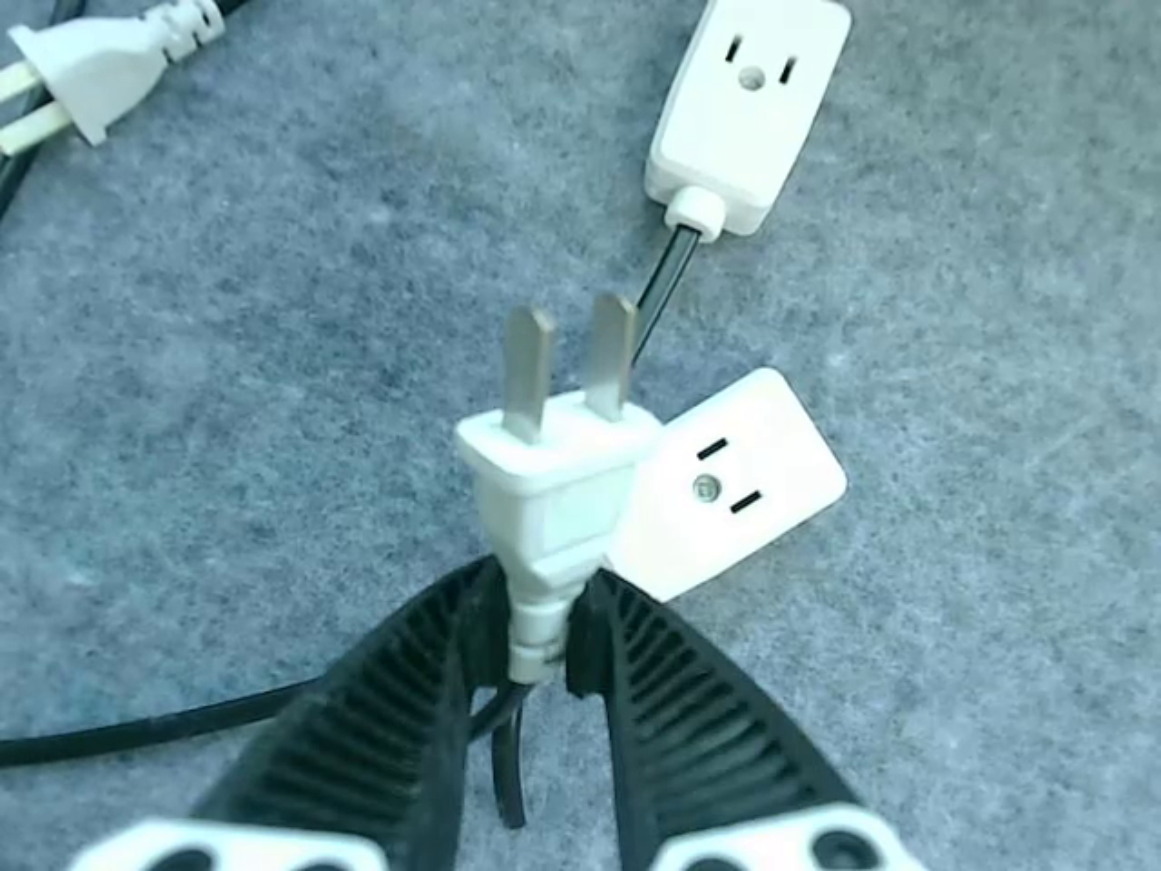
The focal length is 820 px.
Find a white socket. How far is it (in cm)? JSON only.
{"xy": [726, 485], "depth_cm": 15.3}
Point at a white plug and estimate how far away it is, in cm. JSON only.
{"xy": [556, 481], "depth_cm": 10.1}
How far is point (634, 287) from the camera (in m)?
0.18
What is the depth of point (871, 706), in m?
0.17
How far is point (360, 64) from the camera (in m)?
0.18
